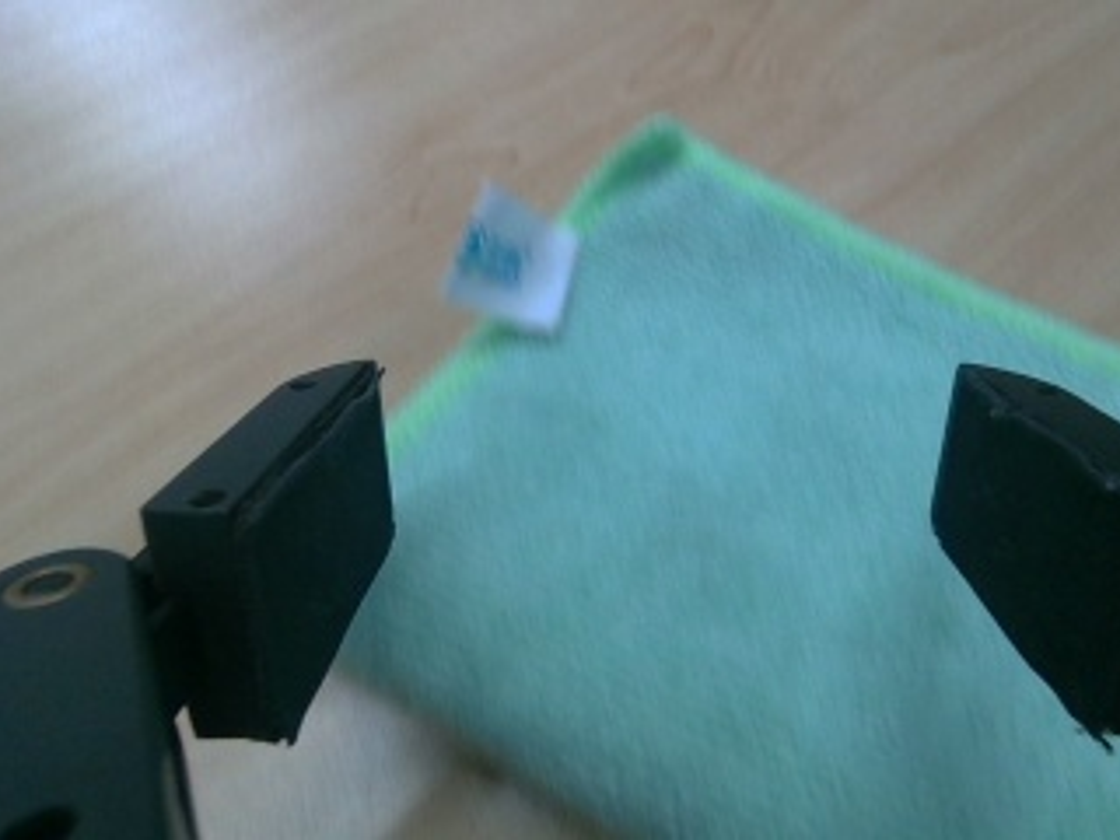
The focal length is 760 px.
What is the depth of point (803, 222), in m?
0.177
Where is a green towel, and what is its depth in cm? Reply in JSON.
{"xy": [673, 614], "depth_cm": 13.1}
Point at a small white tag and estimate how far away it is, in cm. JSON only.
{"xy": [509, 271], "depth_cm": 16.6}
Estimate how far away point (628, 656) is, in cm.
12.7
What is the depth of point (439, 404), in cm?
14.9
